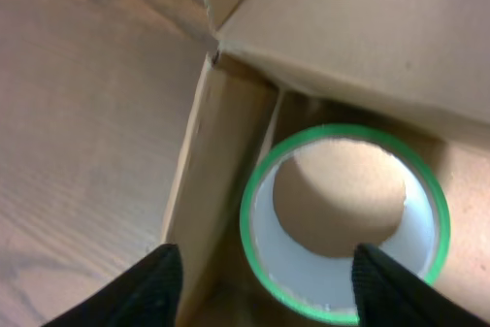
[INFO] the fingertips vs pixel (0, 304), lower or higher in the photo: higher
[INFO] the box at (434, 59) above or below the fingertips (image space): above
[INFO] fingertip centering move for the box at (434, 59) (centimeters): 4.8 to the right, then 5.8 up
